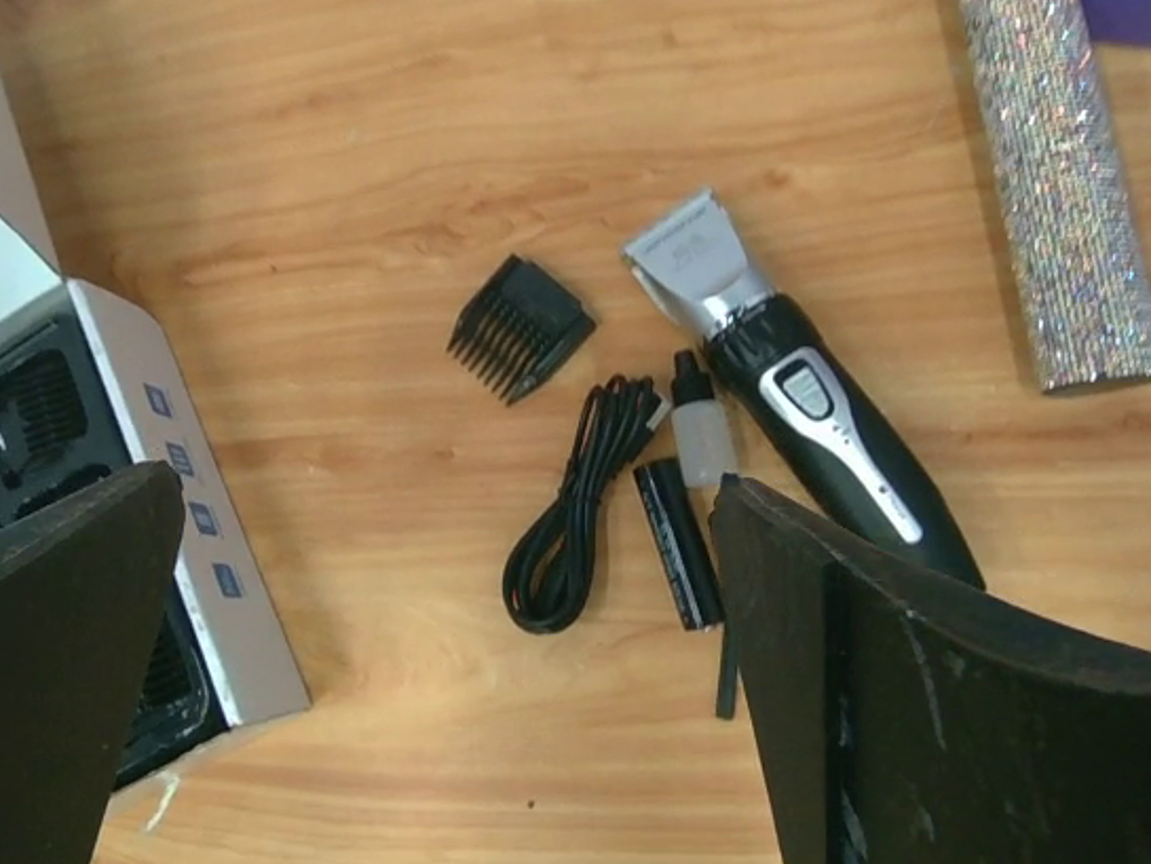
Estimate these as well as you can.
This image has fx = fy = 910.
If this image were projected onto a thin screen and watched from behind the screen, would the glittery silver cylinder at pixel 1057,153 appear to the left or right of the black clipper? Left
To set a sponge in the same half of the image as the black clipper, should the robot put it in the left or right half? Right
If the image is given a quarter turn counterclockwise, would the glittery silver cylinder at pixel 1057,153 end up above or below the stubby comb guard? Above
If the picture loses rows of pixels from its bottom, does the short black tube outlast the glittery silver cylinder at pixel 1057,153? No
